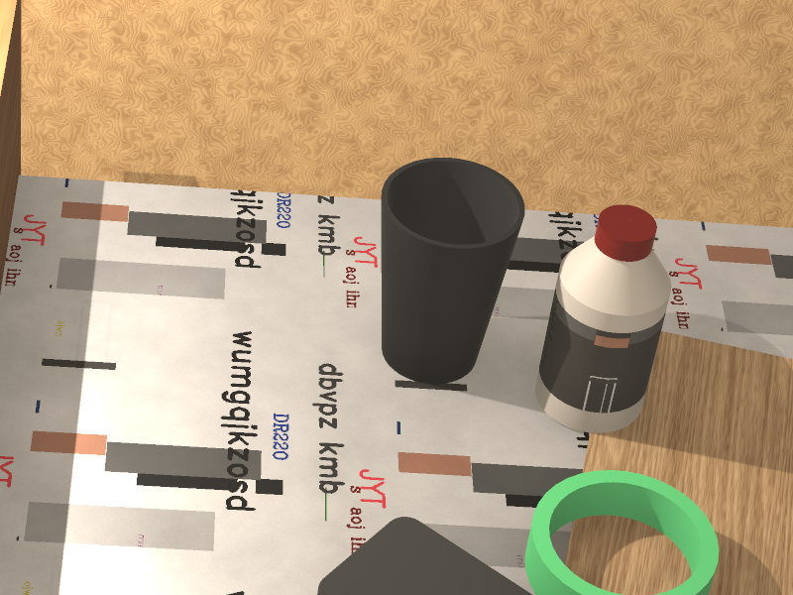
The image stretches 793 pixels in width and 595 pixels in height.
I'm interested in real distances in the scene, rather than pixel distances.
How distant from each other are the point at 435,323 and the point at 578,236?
0.176 m

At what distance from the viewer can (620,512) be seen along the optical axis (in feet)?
3.822

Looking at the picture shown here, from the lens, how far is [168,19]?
1.482m

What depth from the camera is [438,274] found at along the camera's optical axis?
45.95 inches

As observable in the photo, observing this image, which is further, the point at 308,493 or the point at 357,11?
the point at 357,11

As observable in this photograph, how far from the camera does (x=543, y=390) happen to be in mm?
1216

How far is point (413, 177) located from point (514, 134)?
1.172 feet

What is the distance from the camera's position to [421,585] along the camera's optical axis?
1105 millimetres

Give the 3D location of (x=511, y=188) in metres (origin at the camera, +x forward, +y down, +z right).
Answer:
(1.195, -0.057, 0.061)

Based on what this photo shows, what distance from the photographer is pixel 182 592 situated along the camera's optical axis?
3.603 ft

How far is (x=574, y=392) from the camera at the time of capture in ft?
3.926

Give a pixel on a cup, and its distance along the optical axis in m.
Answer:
[440,277], 1.169 m

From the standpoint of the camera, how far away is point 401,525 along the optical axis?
3.720 ft

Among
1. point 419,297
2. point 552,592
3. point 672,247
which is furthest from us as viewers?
point 672,247

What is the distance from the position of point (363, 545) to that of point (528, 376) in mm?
170

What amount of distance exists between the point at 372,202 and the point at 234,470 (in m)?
0.239

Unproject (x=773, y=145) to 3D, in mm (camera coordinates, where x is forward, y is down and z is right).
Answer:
(1564, -104, 259)

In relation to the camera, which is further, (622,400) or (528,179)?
(528,179)
